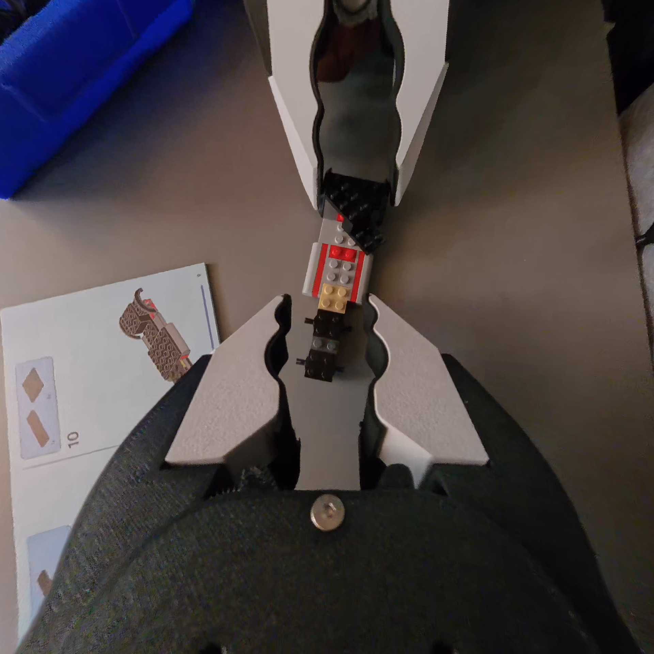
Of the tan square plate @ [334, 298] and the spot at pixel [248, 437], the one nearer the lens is the spot at pixel [248, 437].
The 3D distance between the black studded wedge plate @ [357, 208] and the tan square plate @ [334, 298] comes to 51 mm.
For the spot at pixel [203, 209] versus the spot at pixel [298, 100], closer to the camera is the spot at pixel [298, 100].
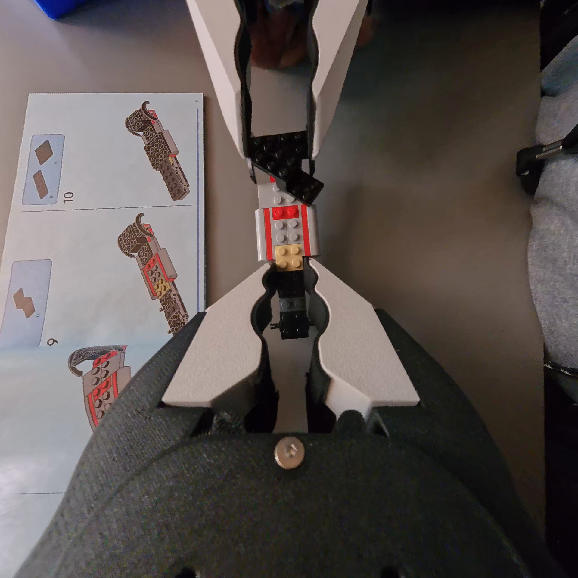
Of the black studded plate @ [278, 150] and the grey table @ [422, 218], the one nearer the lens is the black studded plate.
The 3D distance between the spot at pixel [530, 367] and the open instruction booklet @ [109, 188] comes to 313 mm.
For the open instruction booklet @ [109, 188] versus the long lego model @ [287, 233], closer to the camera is the long lego model.
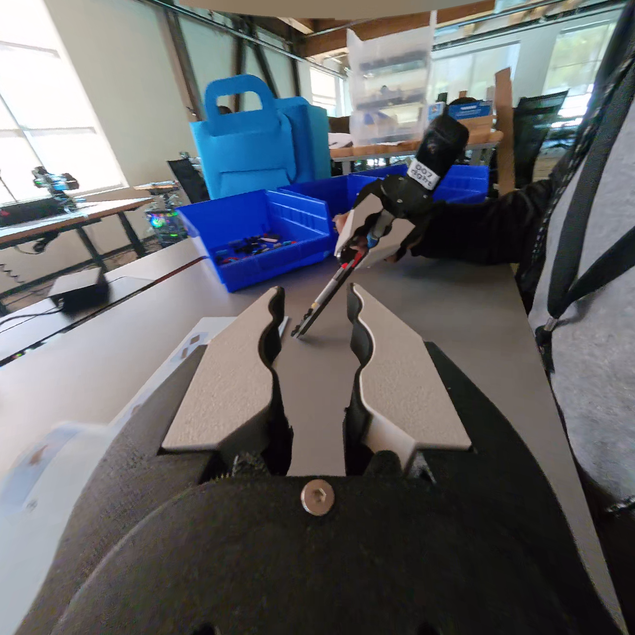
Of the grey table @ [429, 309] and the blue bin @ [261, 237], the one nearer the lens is the grey table.
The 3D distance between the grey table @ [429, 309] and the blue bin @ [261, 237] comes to 455 mm.
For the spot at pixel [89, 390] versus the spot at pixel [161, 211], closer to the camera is the spot at pixel [89, 390].
